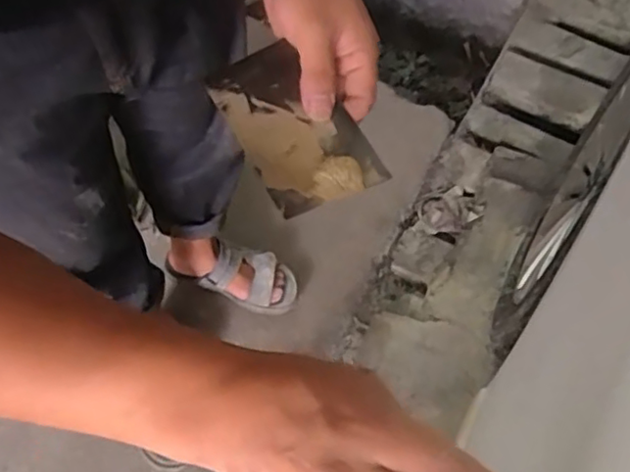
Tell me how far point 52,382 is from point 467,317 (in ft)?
3.08

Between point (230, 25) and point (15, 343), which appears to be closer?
point (15, 343)

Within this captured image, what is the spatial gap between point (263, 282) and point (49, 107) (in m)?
0.60

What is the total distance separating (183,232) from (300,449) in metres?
0.86

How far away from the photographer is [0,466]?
3.524 ft

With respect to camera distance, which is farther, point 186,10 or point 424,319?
point 424,319

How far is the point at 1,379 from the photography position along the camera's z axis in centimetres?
28.4

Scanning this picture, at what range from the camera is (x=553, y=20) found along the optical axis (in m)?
1.44

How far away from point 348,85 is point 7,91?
31.7cm

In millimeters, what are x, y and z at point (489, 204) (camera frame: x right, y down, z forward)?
(349, -64, 1237)

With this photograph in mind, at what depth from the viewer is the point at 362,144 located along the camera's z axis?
0.41m

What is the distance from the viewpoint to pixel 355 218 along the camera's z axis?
124.1cm

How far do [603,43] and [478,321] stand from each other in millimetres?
747

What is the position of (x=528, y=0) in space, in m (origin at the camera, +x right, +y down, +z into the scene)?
(0.507, -0.559, 1.465)

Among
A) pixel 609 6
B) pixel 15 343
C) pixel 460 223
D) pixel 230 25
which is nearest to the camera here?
pixel 15 343

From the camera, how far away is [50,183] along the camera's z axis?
64.8cm

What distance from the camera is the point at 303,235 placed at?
1.21 m

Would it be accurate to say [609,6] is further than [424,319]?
Yes

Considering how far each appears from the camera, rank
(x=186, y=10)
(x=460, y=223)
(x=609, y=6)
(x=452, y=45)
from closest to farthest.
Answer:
(x=186, y=10) → (x=460, y=223) → (x=609, y=6) → (x=452, y=45)

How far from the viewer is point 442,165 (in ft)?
4.28

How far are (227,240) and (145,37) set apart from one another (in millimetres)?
594

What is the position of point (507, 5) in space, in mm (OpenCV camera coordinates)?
(456, -548, 1468)

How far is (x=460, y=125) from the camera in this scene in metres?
1.35
